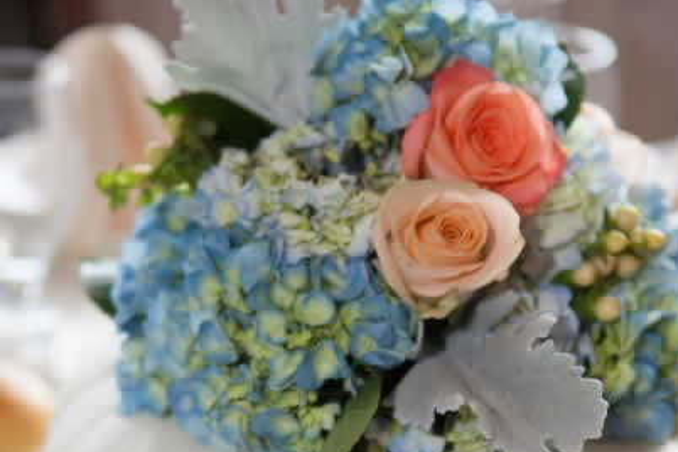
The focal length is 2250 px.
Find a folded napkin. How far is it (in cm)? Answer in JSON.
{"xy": [110, 120], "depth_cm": 152.3}
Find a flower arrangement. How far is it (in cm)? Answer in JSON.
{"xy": [393, 250], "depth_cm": 100.5}
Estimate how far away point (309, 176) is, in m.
1.054
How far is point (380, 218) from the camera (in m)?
1.007
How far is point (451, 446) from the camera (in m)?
1.063
